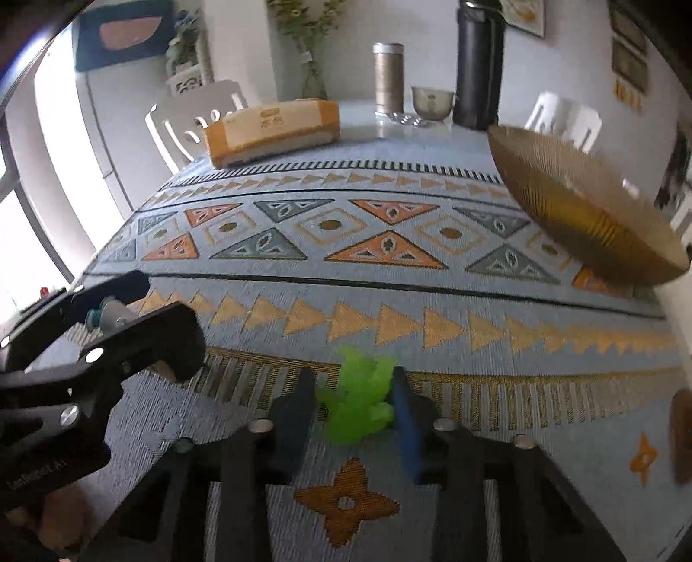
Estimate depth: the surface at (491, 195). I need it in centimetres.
24.3 cm
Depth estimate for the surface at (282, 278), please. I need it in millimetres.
177 mm
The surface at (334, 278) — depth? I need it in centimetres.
17.3 cm
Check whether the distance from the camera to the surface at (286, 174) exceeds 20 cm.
Yes
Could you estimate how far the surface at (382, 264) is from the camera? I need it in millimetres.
179 mm
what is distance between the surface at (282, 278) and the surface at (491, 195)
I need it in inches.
9.2 in
